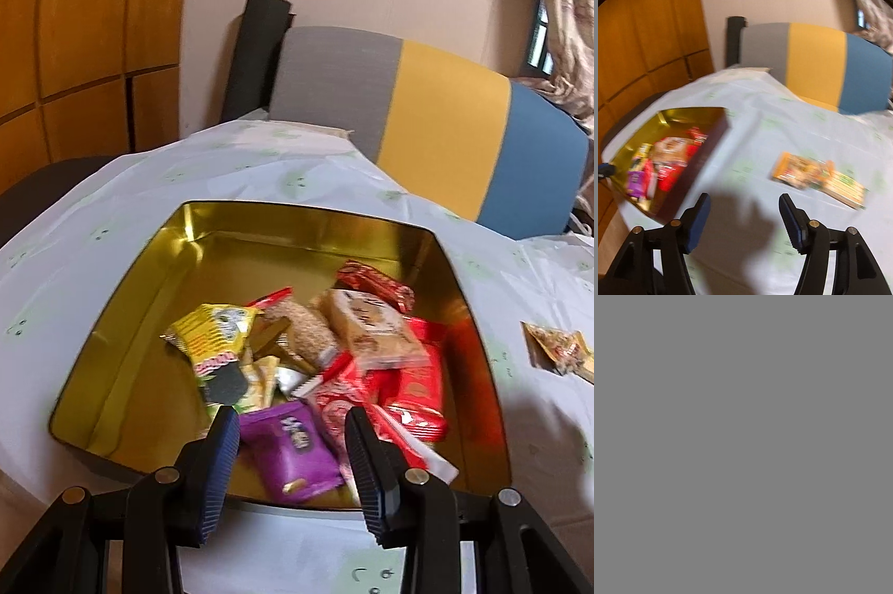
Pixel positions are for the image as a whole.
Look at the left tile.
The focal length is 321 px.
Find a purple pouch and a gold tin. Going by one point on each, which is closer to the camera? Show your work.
Purple pouch: at (294, 450), depth ≈ 17.2 cm
Gold tin: at (125, 360), depth ≈ 23.4 cm
Comparison: 17.2 < 23.4
Answer: purple pouch
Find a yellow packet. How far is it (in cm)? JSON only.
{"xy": [214, 334], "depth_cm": 21.8}
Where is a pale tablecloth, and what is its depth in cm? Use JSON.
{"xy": [36, 276], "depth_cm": 28.9}
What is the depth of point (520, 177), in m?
0.78
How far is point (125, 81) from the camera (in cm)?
75.2
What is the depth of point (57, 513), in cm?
5.2
